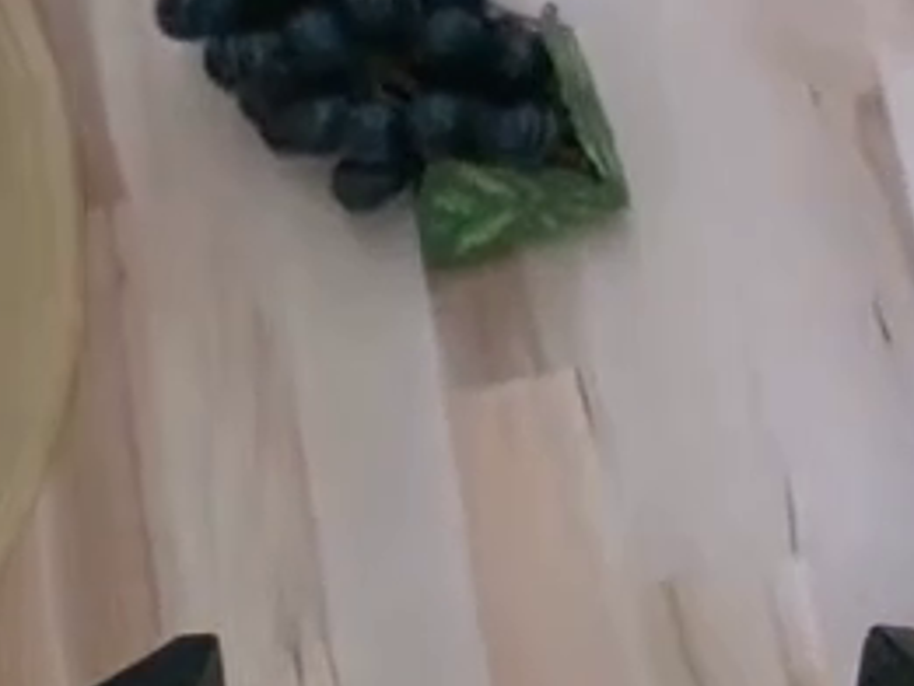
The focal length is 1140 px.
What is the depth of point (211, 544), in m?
0.339
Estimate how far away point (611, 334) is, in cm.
31.3
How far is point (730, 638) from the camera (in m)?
0.297
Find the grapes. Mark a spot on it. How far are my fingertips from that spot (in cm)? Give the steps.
Where the fingertips would meet: at (543, 683), depth ≈ 10.9 cm
Grapes: at (365, 47), depth ≈ 29.6 cm
Forward = object depth − fingertip depth = 29.6 − 10.9 = 18.7 cm
Right of the fingertips ≈ -2.8 cm
Down from the fingertips ≈ -13.4 cm
Total distance = √(forward² + right² + down²) = √(18.7² + (-2.8)² + (-13.4)²) = 23.2 cm
